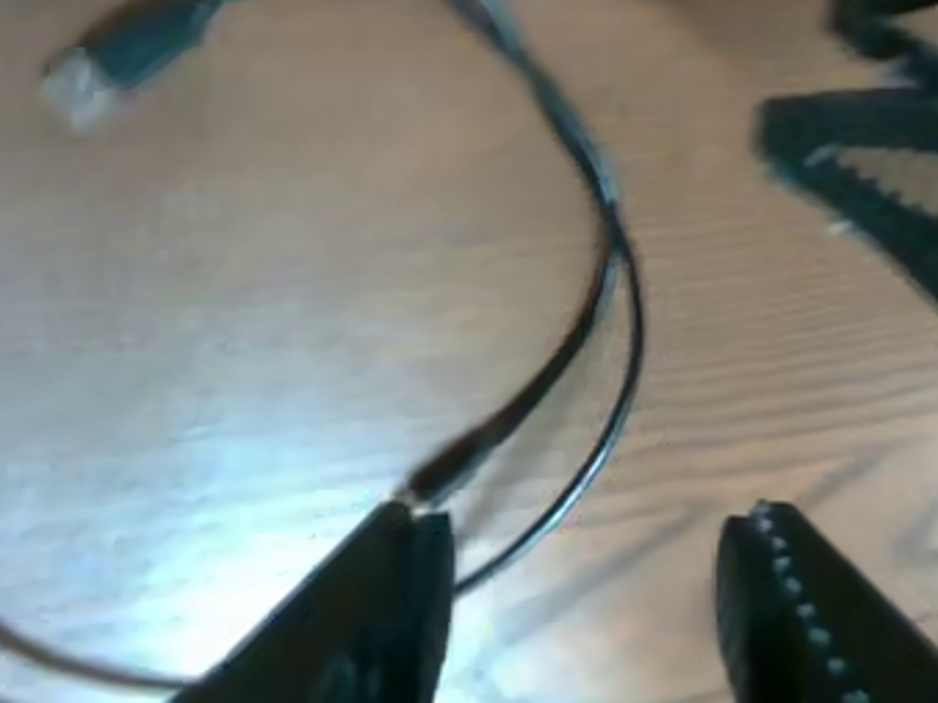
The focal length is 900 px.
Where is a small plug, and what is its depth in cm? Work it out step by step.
Location: (153, 29)
Edge pixels: (103, 19), (148, 76)
Size in the image = sqrt((148 - 103)^2 + (76 - 19)^2) = 73 px
True size ≈ 1.8 cm
Distance = focal length * true size / size in the image = 900 * 1.8 / 73 = 22.2 cm
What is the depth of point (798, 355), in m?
0.344
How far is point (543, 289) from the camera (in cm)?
29.3
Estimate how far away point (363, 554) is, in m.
0.079
